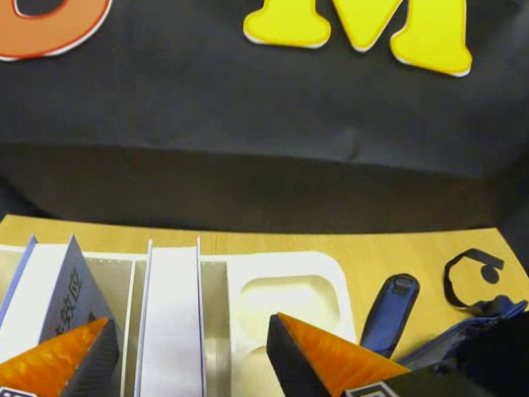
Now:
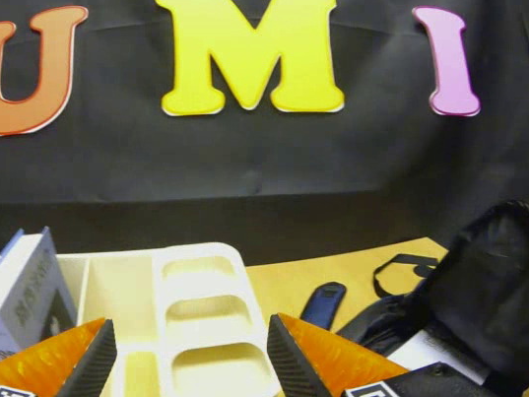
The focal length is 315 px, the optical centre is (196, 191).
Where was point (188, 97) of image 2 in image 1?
[281, 21]
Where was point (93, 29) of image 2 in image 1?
out of view
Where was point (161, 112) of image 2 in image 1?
[240, 36]
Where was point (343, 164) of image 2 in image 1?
[452, 140]
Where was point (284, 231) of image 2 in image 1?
[367, 206]
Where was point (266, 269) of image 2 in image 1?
[336, 245]
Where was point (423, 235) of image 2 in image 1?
[494, 226]
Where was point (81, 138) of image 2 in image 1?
[127, 64]
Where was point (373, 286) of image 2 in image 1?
[444, 286]
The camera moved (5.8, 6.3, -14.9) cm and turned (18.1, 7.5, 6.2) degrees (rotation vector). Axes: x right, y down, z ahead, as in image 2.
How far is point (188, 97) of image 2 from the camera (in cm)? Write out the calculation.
In image 1: (281, 21)
Lens distortion: too large to triangulate
Depth ~ 58.8 cm
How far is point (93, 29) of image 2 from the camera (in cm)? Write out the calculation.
In image 1: out of view, so can't triangulate
Depth ~ 53.7 cm
